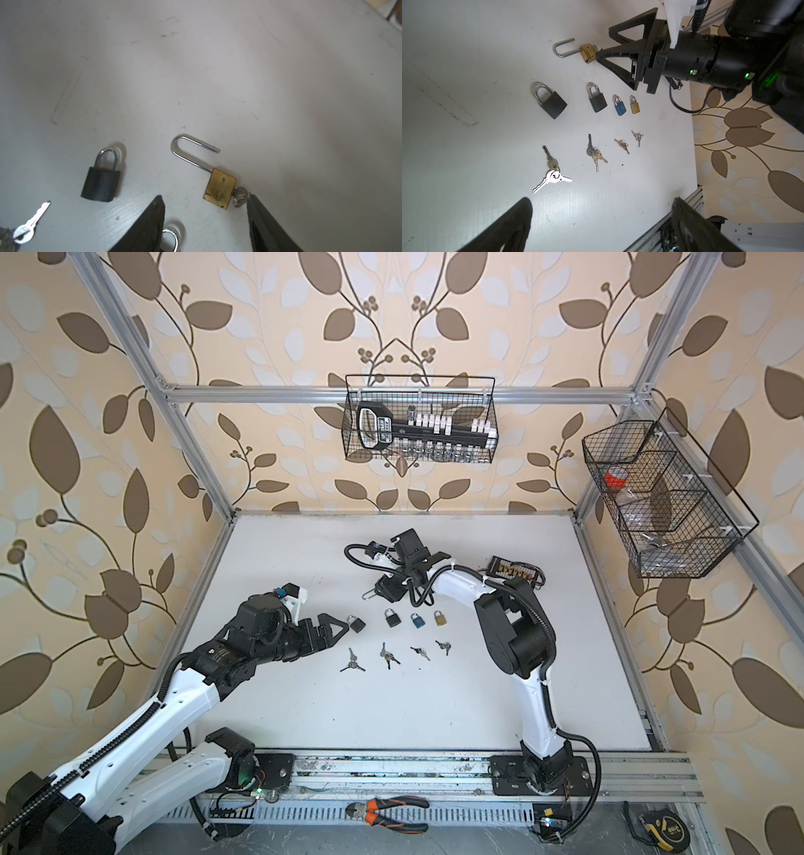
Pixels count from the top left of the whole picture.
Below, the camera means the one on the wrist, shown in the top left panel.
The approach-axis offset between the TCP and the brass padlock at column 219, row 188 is 4 centimetres.
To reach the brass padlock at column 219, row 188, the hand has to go right.
